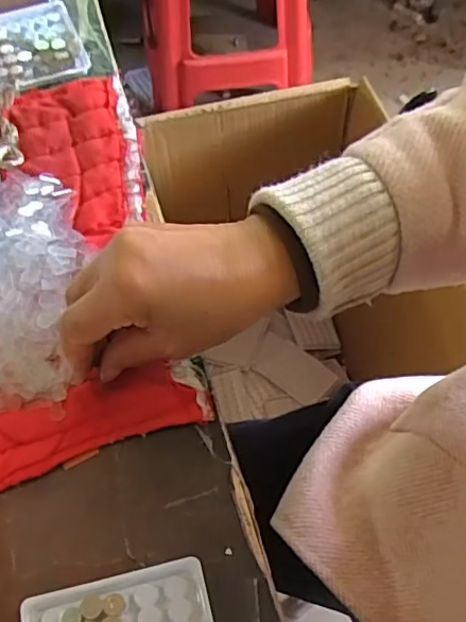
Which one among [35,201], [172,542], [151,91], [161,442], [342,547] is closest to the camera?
[172,542]

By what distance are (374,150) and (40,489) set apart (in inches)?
10.34

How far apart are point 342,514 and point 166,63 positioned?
1331mm

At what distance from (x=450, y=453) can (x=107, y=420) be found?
0.224 meters

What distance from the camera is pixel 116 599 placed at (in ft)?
0.933

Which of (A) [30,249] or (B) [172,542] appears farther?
(A) [30,249]

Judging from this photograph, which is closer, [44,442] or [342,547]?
[44,442]

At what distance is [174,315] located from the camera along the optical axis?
304 mm

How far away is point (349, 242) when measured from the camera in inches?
12.45

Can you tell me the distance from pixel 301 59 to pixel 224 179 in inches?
29.59

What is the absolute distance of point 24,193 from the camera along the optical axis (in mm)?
442

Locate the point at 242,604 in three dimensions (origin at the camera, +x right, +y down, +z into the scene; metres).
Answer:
(0.005, 0.153, 0.288)

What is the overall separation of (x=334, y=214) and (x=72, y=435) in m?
0.189

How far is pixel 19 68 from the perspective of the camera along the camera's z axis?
1.713 feet

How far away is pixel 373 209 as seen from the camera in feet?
1.053

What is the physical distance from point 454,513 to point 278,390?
2.166 ft

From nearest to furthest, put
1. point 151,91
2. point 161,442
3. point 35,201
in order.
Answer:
1. point 161,442
2. point 35,201
3. point 151,91

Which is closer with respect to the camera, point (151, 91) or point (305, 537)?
point (305, 537)

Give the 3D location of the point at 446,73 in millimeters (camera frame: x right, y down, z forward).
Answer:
(556, -593, 1697)

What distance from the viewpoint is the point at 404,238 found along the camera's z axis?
33.1 cm

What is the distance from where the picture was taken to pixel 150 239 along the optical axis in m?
0.305

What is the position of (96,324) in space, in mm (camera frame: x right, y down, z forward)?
(-68, 9, 304)

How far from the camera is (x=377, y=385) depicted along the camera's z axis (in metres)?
0.481
